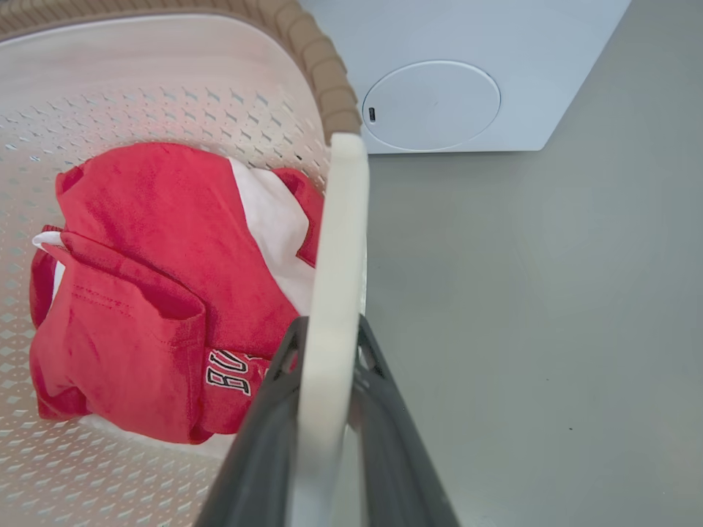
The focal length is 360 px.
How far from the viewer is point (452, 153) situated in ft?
1.230

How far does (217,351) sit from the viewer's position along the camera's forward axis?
7.18 inches

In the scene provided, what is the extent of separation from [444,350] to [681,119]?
0.308 meters

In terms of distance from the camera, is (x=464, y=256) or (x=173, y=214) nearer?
(x=173, y=214)

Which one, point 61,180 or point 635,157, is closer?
point 61,180

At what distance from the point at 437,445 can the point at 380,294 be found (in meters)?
0.144

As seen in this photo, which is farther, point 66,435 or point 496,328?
point 496,328

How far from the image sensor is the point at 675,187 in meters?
0.333

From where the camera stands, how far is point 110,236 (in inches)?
7.43

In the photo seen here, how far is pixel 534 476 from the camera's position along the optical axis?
0.308m

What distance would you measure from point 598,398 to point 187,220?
349 mm

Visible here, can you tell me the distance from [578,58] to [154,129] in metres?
0.274

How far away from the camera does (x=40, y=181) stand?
218mm

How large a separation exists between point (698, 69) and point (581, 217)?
7.40 inches

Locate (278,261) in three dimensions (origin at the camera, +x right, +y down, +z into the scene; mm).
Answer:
(-38, -1, 182)

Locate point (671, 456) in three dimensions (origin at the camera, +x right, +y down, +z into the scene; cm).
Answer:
(25.8, 15.5, 29.5)

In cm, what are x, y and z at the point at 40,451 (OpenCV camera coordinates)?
(-19.9, 12.1, 20.6)

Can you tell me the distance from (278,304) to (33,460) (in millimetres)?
193

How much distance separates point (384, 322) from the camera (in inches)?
13.80

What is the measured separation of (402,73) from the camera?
265 mm

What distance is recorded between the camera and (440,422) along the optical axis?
33.0 cm
